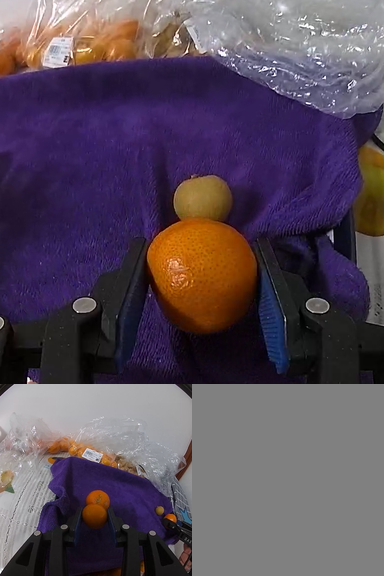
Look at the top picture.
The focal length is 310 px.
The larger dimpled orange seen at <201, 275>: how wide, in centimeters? About 3.5 centimeters.
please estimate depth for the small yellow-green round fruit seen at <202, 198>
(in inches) About 5.5 inches.
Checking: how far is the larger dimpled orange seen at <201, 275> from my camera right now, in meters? About 0.091 meters.
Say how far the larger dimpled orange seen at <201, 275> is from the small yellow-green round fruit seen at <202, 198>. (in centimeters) About 5.1 centimeters.
